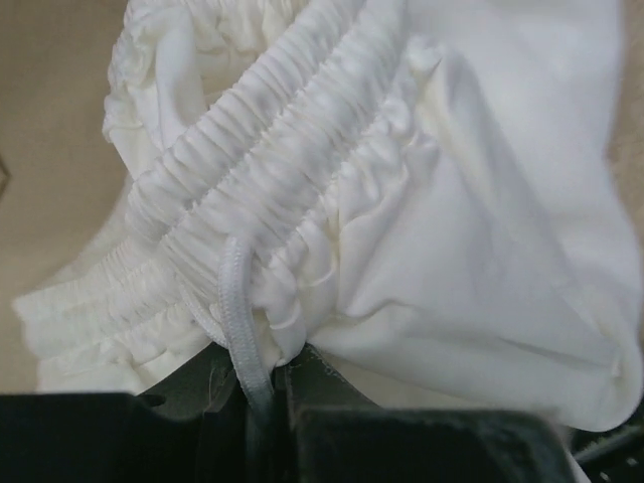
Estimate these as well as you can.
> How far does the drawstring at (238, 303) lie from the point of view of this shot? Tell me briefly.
The drawstring at (238, 303) sits about 3.6 inches away.
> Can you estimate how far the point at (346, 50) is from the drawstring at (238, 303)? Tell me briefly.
Approximately 2.8 inches.
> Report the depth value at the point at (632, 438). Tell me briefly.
Its depth is about 8.8 inches.
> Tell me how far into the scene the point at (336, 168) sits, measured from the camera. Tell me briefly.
4.2 inches or so.
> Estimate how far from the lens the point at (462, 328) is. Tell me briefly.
About 4.8 inches.
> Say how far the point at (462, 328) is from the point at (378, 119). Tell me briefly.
My estimate is 2.4 inches.
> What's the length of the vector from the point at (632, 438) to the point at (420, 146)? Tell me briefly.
About 8.1 inches, straight-line.
